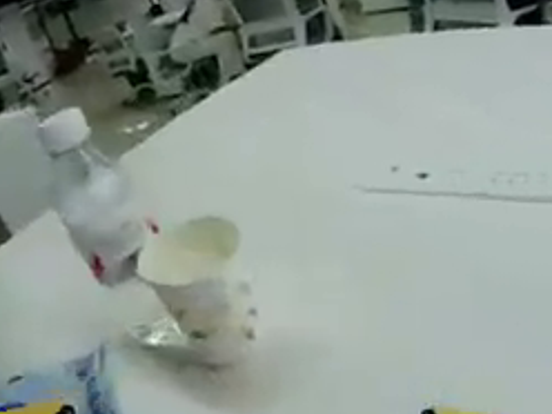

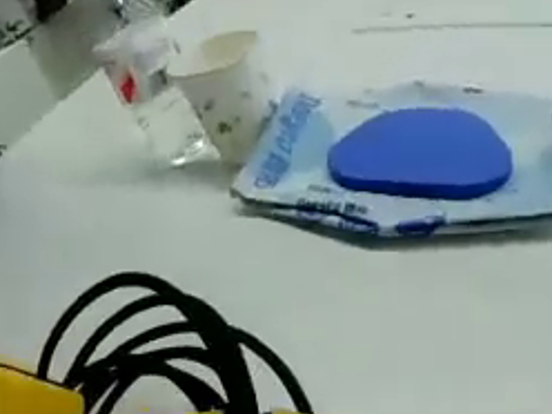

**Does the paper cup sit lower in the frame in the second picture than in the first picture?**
no

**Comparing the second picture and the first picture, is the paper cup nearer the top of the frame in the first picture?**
no

